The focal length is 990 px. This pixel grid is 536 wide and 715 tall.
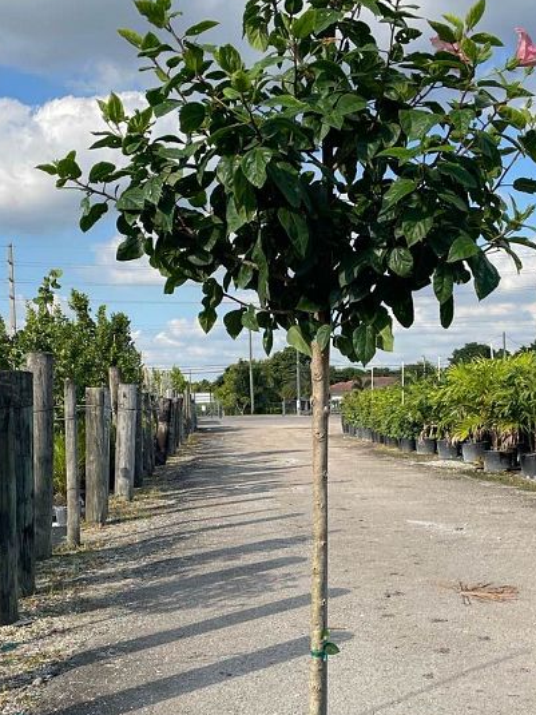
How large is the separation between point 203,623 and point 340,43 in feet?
17.6

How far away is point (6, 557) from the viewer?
7.05 meters

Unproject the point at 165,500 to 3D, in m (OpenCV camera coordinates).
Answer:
(-1.74, 2.41, 16.59)

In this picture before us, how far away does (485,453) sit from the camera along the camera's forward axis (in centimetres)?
2006

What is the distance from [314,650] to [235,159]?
1.31 meters

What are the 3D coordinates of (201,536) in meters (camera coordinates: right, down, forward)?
(-0.81, 2.17, 11.88)

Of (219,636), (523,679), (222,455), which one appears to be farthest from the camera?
(222,455)

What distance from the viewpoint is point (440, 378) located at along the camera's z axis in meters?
26.7

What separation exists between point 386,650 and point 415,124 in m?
4.55

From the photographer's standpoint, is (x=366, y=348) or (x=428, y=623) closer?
(x=366, y=348)

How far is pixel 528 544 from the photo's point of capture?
10256 millimetres

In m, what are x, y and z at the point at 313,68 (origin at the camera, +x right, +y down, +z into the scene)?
(0.11, -0.71, 2.53)

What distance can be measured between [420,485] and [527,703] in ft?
41.2

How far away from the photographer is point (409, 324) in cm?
259

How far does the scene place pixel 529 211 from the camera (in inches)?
96.3

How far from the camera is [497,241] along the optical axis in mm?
2474

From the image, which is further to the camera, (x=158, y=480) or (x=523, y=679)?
(x=158, y=480)

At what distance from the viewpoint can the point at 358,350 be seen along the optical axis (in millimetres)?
2500

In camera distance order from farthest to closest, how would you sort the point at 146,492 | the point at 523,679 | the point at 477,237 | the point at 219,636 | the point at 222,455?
1. the point at 222,455
2. the point at 146,492
3. the point at 219,636
4. the point at 523,679
5. the point at 477,237

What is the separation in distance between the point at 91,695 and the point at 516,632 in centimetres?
286

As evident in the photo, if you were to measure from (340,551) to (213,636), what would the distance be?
362 centimetres

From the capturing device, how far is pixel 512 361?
21.2 meters

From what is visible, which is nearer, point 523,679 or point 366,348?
point 366,348
